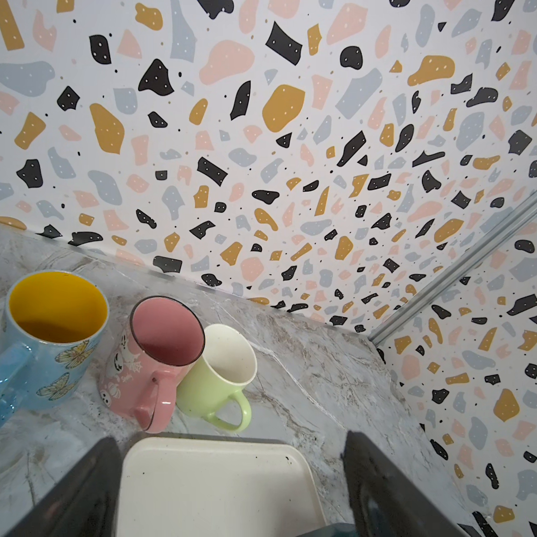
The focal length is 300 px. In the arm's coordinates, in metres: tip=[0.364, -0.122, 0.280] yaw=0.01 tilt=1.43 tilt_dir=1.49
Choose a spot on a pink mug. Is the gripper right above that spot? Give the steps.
Pink mug: at (160, 347)
Where the gripper would land: below the image
Error right in the image ≈ 0.021 m
Error up in the image ≈ 0.218 m
Image right, in the arm's axes = (cos(yaw), sin(yaw)) = (cos(0.01), sin(0.01)) = (1.000, 0.010)
Image up, in the arm's axes = (-sin(yaw), cos(yaw)) = (-0.010, 1.000)
Move = error right × image right + error up × image up = 0.021 × (1.000, 0.010) + 0.218 × (-0.010, 1.000) = (0.019, 0.218) m
Target = tip + move = (0.364, -0.122) + (0.019, 0.218) = (0.383, 0.096) m
Distance to move = √(0.019² + 0.218²) = 0.219 m
Lined up (within 0.02 m)? 0.219 ≥ 0.02, so no
